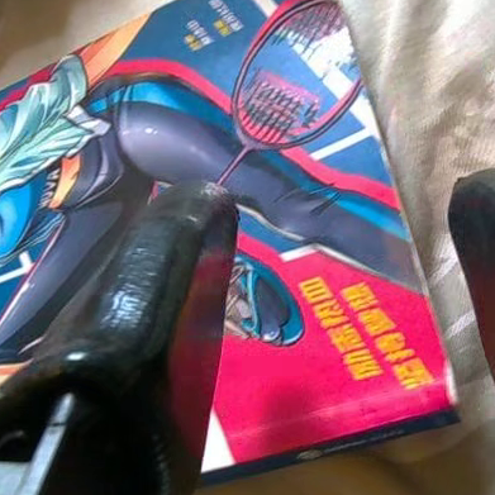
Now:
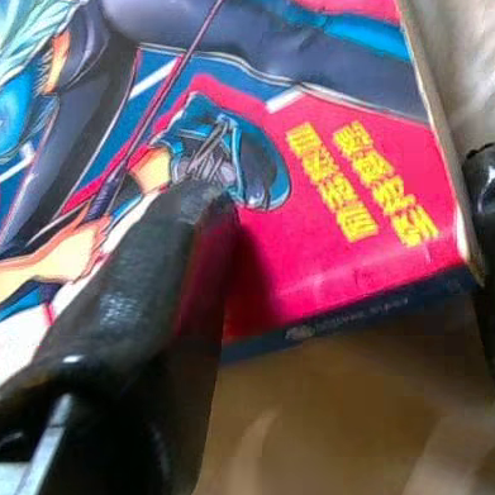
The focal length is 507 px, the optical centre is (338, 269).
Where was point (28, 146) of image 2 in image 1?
[25, 255]
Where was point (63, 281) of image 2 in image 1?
hidden
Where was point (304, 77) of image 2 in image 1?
[316, 238]
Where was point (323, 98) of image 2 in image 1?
[333, 258]
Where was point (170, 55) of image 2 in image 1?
hidden
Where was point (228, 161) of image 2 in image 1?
[244, 299]
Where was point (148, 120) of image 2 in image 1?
hidden
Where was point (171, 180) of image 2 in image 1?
hidden
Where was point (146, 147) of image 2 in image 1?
hidden
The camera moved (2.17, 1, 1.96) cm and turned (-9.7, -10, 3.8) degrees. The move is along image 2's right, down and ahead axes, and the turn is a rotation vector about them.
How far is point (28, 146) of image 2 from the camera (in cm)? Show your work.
Match in image 1: (25, 255)
Lens distortion: small
Corrected for the turn = (25, 255) rotated by (9.7, 10, -3.8) degrees = (130, 189)
Parallax in x = 130 − 28 = 102 px
Pixels from centre = 130 − 338 = -208 px
Depth = (focal length × move right − pixels from centre × move ahead) ÷ parallax = (507 × 2.17 − (-208) × 1.96) ÷ 102 = (1100.19 − (-407.68)) ÷ 102 = 1507.87 ÷ 102 = 14.8 cm
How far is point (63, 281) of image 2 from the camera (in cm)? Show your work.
Match in image 1: hidden, so can't triangulate
Estimated depth ≈ 12.4 cm
